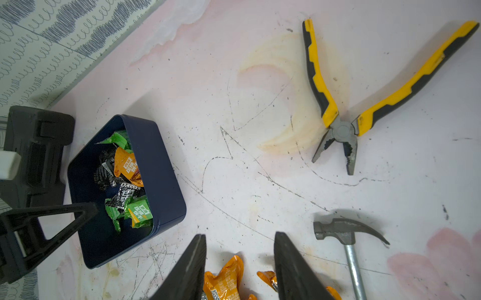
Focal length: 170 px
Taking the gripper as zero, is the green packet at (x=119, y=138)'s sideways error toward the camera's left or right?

Left.

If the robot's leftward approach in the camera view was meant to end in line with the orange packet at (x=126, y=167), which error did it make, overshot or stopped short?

Stopped short.

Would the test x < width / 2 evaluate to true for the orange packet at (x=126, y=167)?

Yes.

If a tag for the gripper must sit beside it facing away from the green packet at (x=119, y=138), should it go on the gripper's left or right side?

Right.

